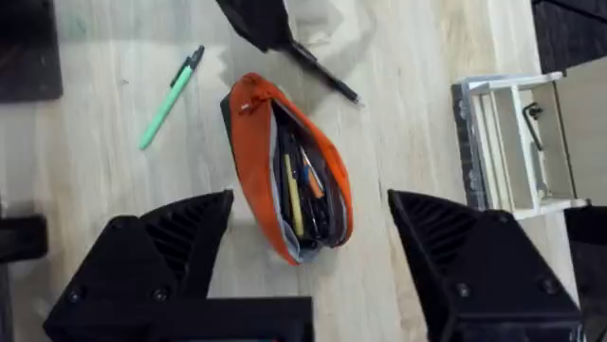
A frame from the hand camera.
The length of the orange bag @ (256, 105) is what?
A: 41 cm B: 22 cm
B
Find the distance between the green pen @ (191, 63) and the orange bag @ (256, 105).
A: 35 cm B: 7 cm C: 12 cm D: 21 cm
C
